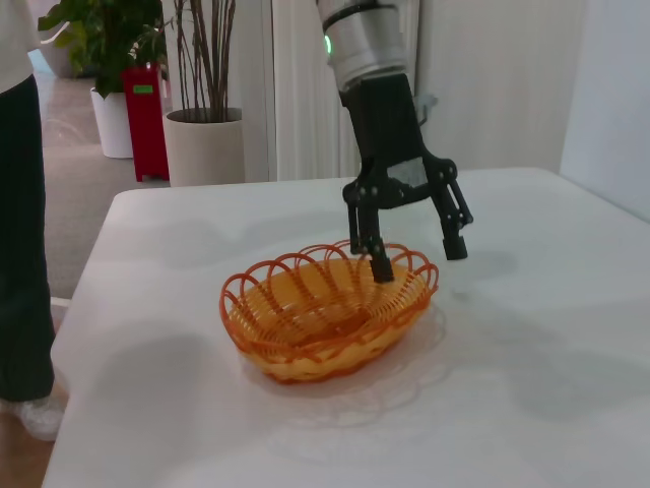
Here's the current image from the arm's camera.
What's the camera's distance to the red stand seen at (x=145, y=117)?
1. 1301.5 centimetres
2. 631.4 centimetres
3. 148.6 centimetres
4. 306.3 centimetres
4.
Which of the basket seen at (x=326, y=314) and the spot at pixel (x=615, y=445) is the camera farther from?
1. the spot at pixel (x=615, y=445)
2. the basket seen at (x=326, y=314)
2.
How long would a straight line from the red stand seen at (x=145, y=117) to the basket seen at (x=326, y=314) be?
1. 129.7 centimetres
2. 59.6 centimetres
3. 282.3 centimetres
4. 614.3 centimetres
3.
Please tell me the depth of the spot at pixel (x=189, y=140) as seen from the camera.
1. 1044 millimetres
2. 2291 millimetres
2.
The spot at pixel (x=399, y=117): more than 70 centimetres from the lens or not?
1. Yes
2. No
2.
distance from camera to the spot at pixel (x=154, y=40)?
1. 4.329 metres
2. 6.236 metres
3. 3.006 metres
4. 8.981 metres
3.
